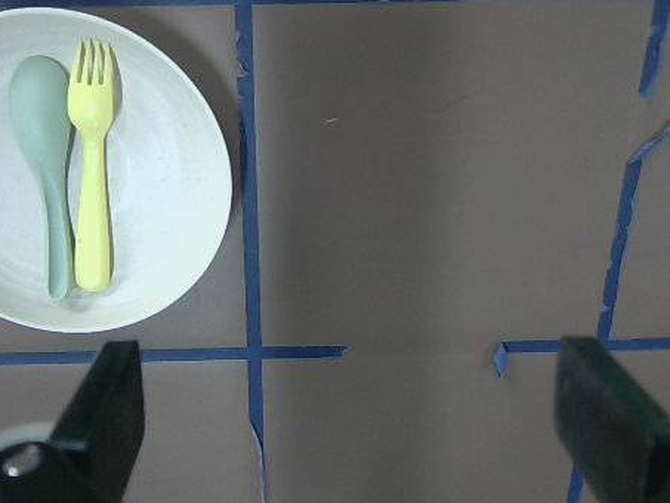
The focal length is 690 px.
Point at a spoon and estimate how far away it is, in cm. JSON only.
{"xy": [40, 85], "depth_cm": 39.1}
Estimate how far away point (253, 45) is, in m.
0.401
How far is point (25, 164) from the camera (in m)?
0.420
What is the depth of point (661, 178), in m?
0.433
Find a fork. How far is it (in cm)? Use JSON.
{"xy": [93, 70], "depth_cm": 38.9}
